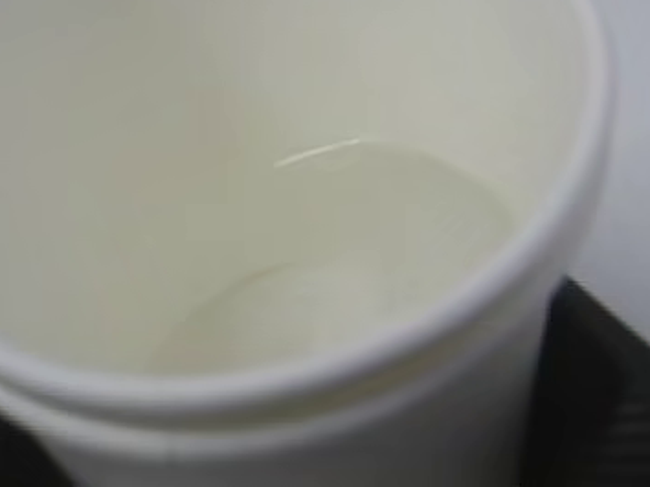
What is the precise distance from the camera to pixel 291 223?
135mm

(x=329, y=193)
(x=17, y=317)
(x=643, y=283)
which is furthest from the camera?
(x=643, y=283)

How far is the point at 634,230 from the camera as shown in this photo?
198mm

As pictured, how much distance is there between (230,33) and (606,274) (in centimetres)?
11.0

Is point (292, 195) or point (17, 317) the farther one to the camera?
point (292, 195)

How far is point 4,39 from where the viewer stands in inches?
3.65

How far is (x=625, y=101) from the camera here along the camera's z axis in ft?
0.763

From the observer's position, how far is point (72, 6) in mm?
99

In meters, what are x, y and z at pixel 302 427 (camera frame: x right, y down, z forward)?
(-0.002, 0.013, 0.067)

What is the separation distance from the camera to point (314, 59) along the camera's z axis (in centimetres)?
11.6

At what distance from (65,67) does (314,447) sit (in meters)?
0.056

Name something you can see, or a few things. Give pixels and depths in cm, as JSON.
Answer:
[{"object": "cup", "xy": [250, 193], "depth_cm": 13.0}]

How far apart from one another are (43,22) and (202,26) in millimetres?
21

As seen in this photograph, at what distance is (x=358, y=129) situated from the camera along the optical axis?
12.4 centimetres

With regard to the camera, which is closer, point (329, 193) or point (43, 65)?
point (43, 65)

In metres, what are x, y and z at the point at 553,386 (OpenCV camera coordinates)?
(0.026, 0.016, 0.106)

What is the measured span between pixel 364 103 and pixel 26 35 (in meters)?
0.045

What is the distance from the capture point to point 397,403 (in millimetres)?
68
